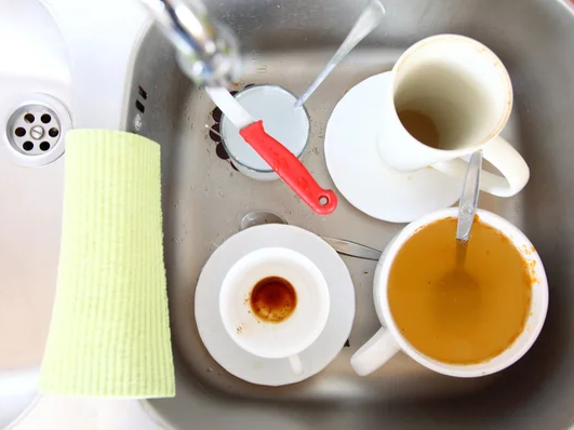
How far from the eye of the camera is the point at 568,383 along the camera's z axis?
1.56ft

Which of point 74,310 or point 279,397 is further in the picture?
point 279,397

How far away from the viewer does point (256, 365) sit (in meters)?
0.51

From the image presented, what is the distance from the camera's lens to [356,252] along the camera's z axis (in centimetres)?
55

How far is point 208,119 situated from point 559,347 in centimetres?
44

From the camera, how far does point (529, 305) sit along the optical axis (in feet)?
1.48

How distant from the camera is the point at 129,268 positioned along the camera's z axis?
427mm

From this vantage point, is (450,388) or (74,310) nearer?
(74,310)

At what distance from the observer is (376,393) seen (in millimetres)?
545

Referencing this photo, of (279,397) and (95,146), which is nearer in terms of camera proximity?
(95,146)

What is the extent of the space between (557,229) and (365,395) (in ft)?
0.88

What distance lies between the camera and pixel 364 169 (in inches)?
21.3

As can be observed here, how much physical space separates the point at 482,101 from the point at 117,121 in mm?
335

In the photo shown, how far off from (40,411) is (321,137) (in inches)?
15.6

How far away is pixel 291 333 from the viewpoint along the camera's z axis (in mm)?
520

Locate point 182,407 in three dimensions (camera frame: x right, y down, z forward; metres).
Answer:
(-0.10, 0.18, 0.47)

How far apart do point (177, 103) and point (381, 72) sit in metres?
0.24

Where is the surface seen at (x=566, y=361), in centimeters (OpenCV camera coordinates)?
(27, 14, 49)

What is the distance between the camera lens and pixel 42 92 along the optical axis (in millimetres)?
596

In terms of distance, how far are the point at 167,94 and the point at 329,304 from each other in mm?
279

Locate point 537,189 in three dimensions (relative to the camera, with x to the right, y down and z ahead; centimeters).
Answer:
(28, -3, 55)
